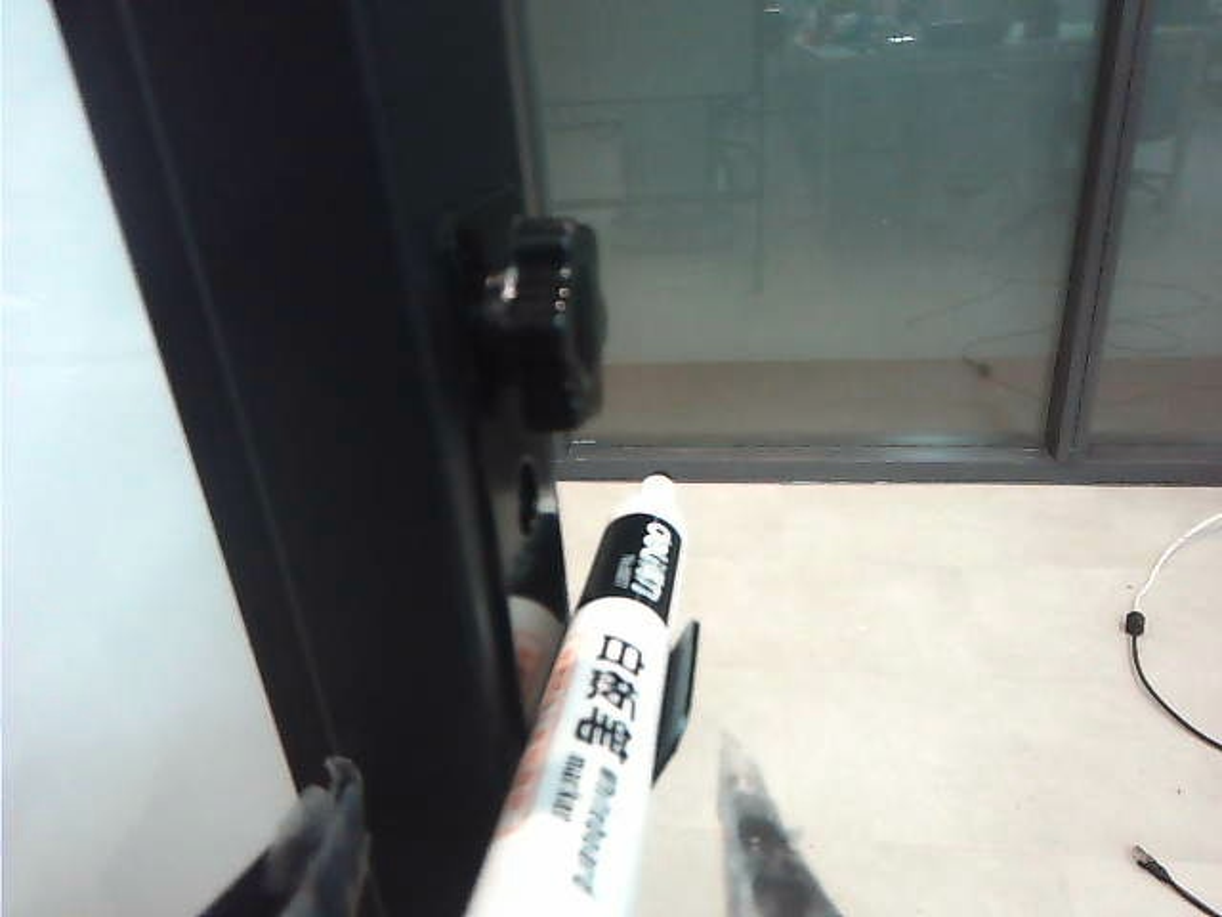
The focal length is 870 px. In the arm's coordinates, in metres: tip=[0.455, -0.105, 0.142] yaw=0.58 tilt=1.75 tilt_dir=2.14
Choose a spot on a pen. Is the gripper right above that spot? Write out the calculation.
Pen: pixel (608, 734)
Spot straight below the gripper: (540, 793)
Offset right in the image ≈ 0.007 m
Offset up in the image ≈ 0.004 m
Image right, in the arm's axes = (cos(yaw), sin(yaw)) = (cos(0.58), sin(0.58)) = (0.836, 0.548)
Image up, in the arm's axes = (-sin(yaw), cos(yaw)) = (-0.548, 0.836)
Move = offset right × image right + offset up × image up = 0.007 × (0.836, 0.548) + 0.004 × (-0.548, 0.836) = (0.004, 0.007) m
New position = tip + move = (0.455, -0.105) + (0.004, 0.007) = (0.459, -0.098) m
Length of the move = √(0.004² + 0.007²) = 0.008 m
Lined up (within 0.02 m)? 0.008 < 0.02, so yes
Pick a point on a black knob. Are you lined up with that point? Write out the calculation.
Black knob: pixel (545, 316)
Spot straight below the gripper: (540, 793)
Offset right in the image ≈ 0.004 m
Offset up in the image ≈ 0.007 m
Image right, in the arm's axes = (cos(yaw), sin(yaw)) = (cos(0.58), sin(0.58)) = (0.836, 0.548)
Image up, in the arm's axes = (-sin(yaw), cos(yaw)) = (-0.548, 0.836)
Move = offset right × image right + offset up × image up = 0.004 × (0.836, 0.548) + 0.007 × (-0.548, 0.836) = (0.000, 0.008) m
New position = tip + move = (0.455, -0.105) + (0.000, 0.008) = (0.455, -0.097) m
Length of the move = √(0.000² + 0.008²) = 0.008 m
Lined up (within 0.02 m)? 0.008 < 0.02, so yes
